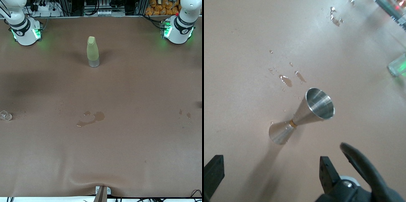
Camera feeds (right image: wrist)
Prompt: What lateral correction lines the TCP up with the steel double-cone jigger at <301, 115>? Round it. Spell it out.
Response: Right: four centimetres.

Prompt: Tool tip moves 10 centimetres along its heading. Still short of the steel double-cone jigger at <301, 115> afterwards?
Response: No.

